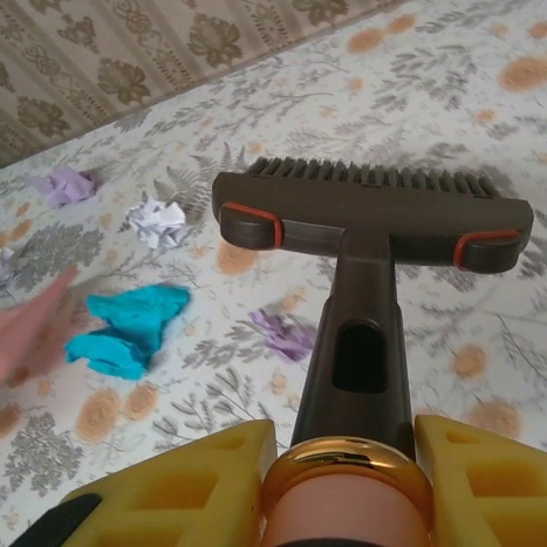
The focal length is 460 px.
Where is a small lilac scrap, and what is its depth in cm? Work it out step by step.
Location: (67, 186)
Opposite edges: (55, 168), (68, 202)
Apparent span = sqrt((68 - 55)^2 + (202 - 168)^2) = 36 px
True span: about 4.0 cm
Distance = focal length * true span / apparent span = 460 * 4.0 / 36 = 51.1 cm
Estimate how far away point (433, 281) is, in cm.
31.4
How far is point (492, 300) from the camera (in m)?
0.29
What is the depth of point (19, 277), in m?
0.50
